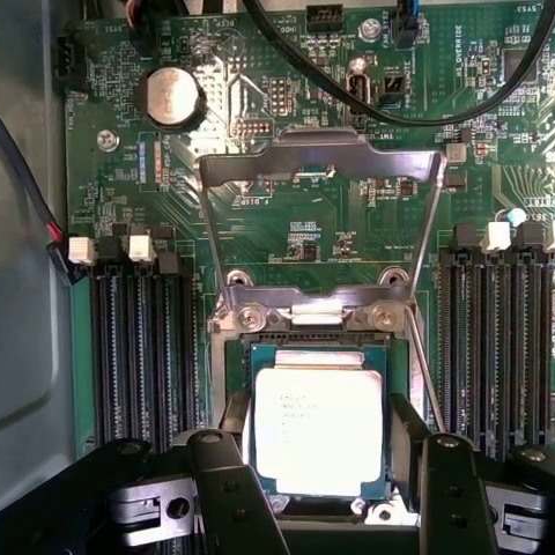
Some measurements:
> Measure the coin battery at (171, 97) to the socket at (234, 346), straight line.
91 mm.
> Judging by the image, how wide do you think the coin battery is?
25 mm.
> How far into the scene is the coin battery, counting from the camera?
159 mm.
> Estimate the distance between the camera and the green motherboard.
164 mm.
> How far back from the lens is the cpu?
152 mm.
